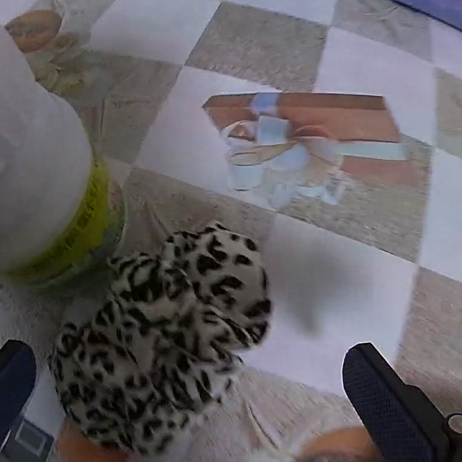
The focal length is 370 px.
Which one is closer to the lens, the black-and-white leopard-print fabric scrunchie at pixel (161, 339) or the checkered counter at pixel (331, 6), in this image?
the black-and-white leopard-print fabric scrunchie
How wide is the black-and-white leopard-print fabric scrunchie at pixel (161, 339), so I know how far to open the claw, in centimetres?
4.9 centimetres
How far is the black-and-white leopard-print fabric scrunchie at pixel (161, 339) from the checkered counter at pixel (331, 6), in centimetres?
20.9 centimetres
